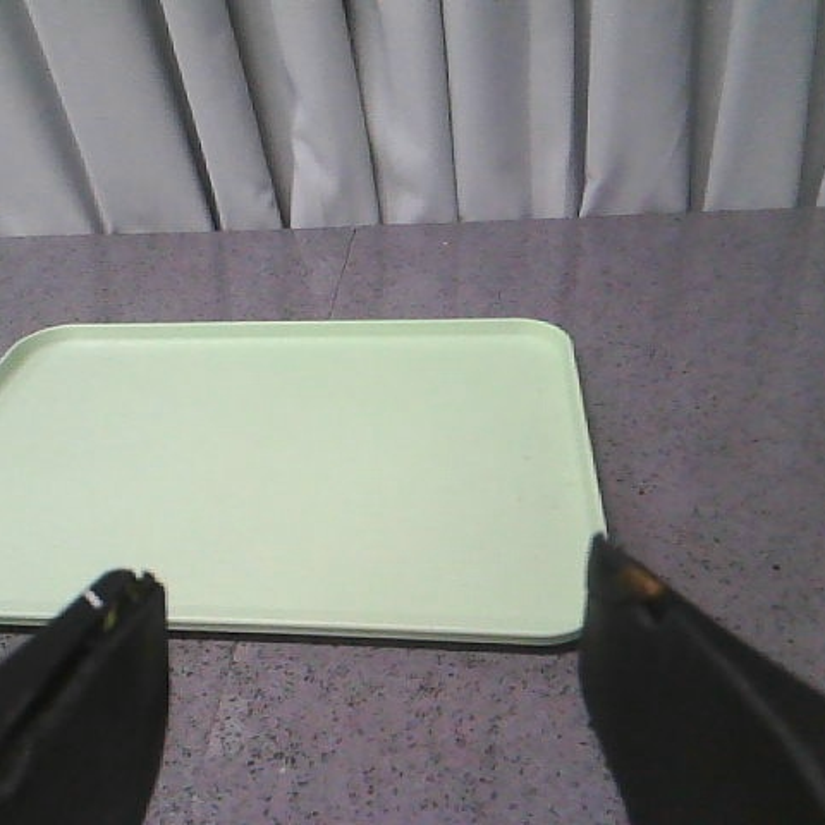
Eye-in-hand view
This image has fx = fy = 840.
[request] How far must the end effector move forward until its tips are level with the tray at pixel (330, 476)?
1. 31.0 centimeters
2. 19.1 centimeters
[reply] 1
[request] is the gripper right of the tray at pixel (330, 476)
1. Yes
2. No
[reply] 1
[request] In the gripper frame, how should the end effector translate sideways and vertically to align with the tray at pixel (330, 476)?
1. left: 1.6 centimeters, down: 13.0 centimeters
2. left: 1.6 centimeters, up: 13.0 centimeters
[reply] 1
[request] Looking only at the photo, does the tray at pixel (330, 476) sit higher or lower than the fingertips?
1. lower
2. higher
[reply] 2
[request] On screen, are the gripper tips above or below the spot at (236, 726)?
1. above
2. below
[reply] 1
